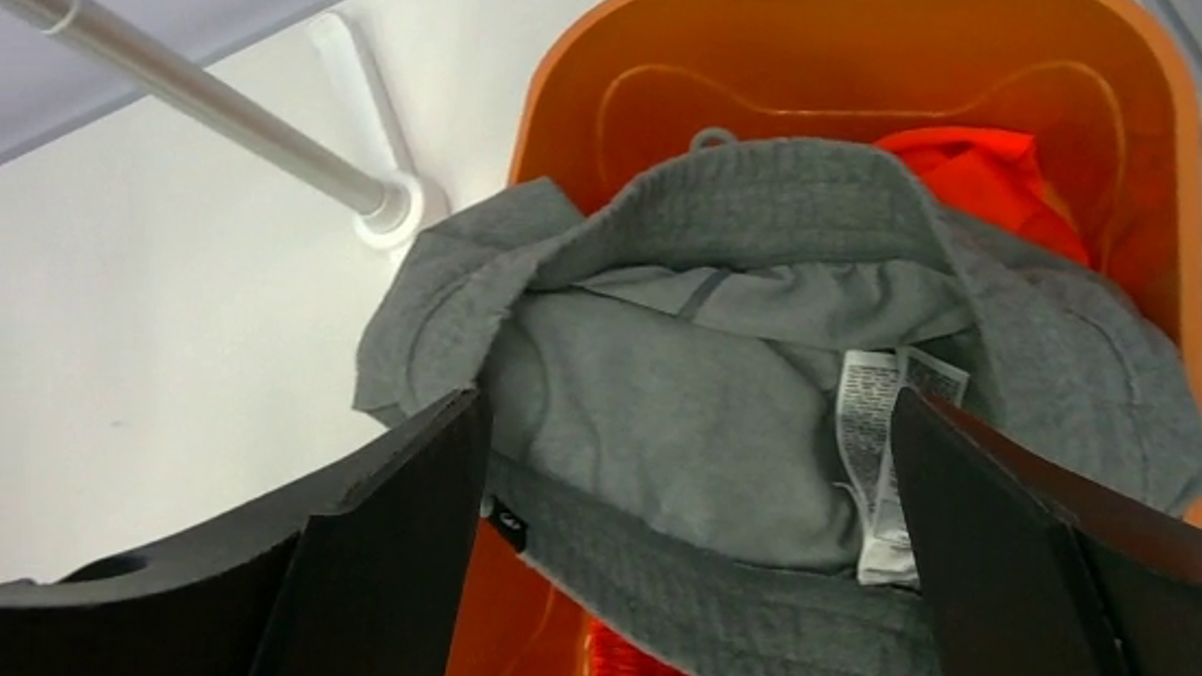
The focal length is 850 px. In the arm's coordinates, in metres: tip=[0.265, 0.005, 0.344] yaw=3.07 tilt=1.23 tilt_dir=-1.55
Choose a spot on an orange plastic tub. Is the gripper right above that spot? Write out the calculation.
Orange plastic tub: pixel (685, 61)
Spot straight below the gripper: (831, 517)
Offset right in the image ≈ -0.060 m
Offset up in the image ≈ 0.227 m
Image right, in the arm's axes = (cos(yaw), sin(yaw)) = (cos(3.07), sin(3.07)) = (-0.997, 0.072)
Image up, in the arm's axes = (-sin(yaw), cos(yaw)) = (-0.072, -0.997)
Move = offset right × image right + offset up × image up = -0.060 × (-0.997, 0.072) + 0.227 × (-0.072, -0.997) = (0.043, -0.231) m
Goal = tip + move = (0.265, 0.005) + (0.043, -0.231) = (0.308, -0.226) m
Length of the move = √(0.043² + (-0.231)²) = 0.235 m
Lined up (within 0.02 m)? 0.235 ≥ 0.02, so no
